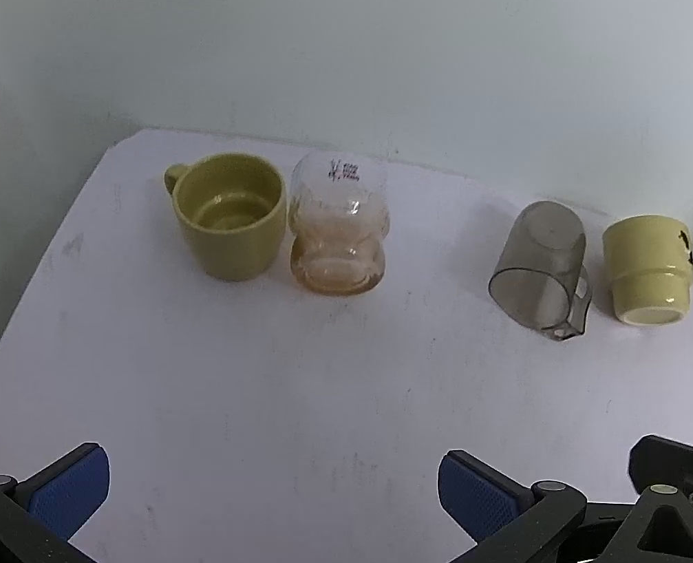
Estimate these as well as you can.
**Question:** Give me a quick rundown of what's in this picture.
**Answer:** Two yellowish cups, a clear peach-tinted vessel and a grey transparent mug sit in a loose row on a white surface against a pale wall, with dark gripper fingers with blue pads at the bottom.

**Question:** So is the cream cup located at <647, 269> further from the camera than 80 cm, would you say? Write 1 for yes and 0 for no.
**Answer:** 0

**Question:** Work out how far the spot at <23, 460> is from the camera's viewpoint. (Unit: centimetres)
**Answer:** 33.2

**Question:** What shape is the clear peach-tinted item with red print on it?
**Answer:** It's rounded and bulbous, with a pinched-in waist near the lower half.

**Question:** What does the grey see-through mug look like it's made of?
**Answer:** Tinted glass or clear plastic

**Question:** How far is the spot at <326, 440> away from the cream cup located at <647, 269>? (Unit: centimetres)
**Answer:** 30.9

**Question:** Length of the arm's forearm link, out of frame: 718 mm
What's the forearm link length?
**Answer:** 718 mm

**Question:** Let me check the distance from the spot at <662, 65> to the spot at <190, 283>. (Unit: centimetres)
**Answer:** 48.1

